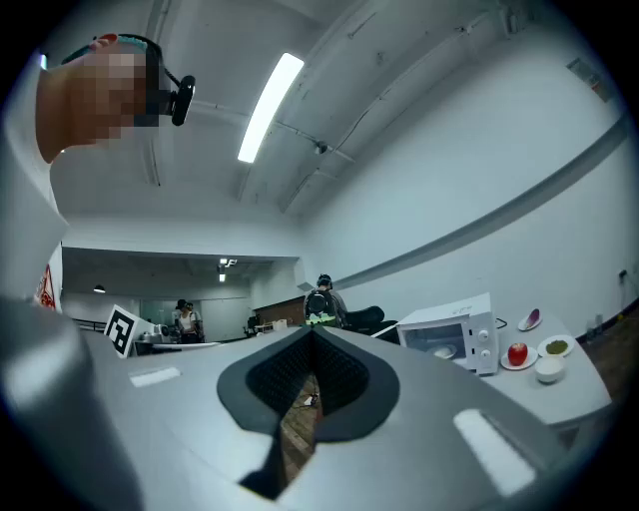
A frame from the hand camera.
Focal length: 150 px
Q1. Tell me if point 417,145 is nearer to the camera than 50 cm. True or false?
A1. False.

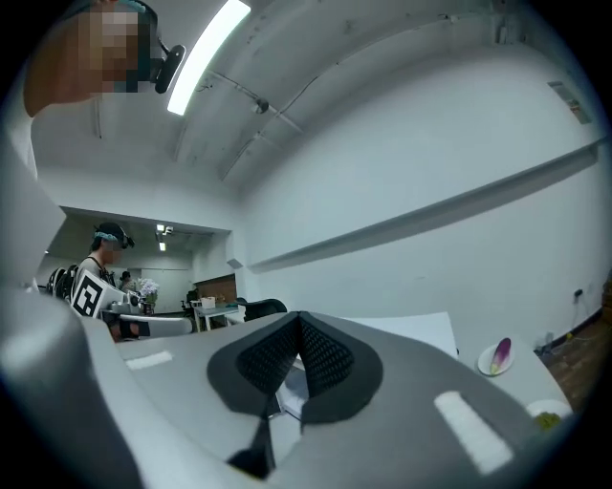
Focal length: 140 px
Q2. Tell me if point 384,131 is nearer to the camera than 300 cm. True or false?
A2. True.

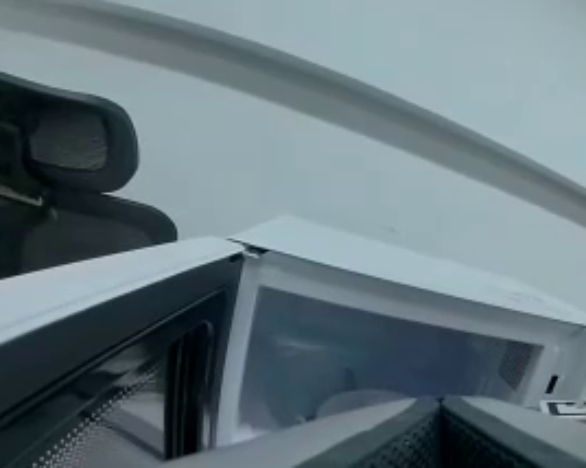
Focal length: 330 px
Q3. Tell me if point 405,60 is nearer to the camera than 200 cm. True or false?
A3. True.

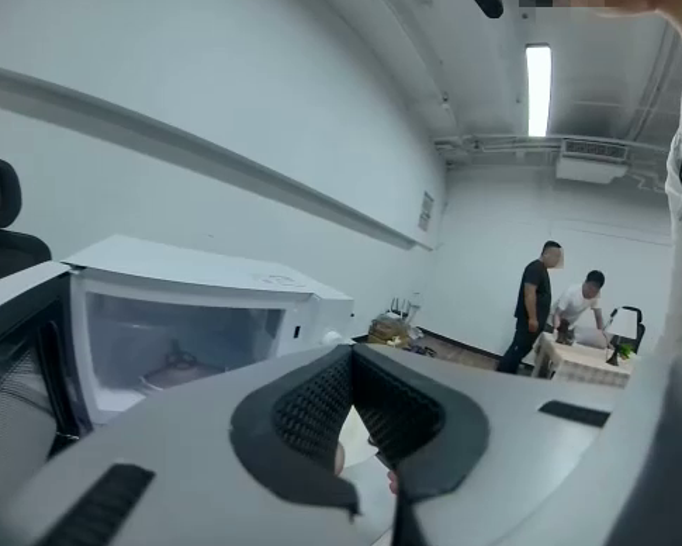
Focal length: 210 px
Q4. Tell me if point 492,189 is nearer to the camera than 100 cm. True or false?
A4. False.

